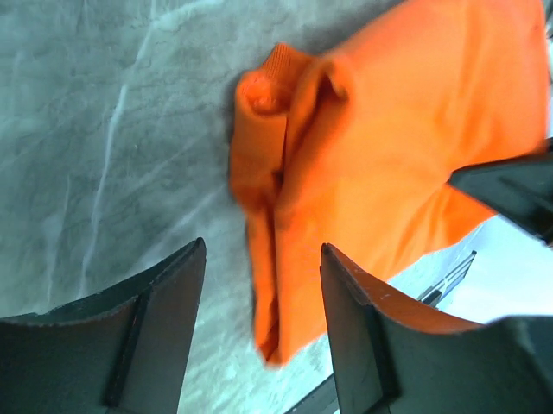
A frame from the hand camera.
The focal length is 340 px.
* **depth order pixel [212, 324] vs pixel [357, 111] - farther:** pixel [212, 324]
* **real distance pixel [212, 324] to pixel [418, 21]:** 19.5 centimetres
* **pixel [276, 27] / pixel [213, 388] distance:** 22.9 centimetres
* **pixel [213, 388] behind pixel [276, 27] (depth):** 9.8 centimetres
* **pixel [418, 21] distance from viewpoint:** 15.9 centimetres
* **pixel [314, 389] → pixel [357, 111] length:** 35.6 centimetres
